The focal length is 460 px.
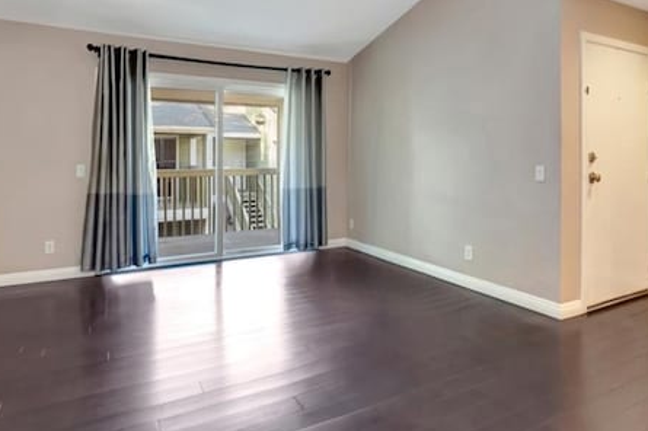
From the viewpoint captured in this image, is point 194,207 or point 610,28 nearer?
point 610,28

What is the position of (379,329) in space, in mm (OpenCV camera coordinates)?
(380, 772, 3103)

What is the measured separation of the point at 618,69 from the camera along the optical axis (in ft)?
11.3

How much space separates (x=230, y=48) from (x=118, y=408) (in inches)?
163

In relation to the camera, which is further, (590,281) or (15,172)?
(15,172)

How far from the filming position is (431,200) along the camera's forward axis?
449 cm

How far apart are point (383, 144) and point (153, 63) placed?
2597 millimetres

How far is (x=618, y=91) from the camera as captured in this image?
3452mm

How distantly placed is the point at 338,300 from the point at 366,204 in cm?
210

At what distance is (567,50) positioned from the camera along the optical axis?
3.13 metres

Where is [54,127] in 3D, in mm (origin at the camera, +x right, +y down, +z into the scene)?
(-2537, -835, 4546)

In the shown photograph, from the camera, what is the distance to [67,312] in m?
3.63

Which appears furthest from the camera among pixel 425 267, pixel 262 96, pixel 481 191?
pixel 262 96

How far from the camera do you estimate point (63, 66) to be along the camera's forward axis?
4542 mm

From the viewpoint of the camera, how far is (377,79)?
5310 millimetres

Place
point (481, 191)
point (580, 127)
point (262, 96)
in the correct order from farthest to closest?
point (262, 96)
point (481, 191)
point (580, 127)

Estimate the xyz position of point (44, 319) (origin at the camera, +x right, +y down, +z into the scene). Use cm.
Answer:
(-200, 75, 347)

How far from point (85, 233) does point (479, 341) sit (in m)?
3.81

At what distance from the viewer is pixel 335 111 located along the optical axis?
5914 millimetres

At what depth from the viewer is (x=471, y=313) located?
338 cm

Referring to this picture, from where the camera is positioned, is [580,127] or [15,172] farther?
[15,172]

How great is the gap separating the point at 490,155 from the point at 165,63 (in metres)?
3.46

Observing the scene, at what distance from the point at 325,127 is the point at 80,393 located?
4.20 m
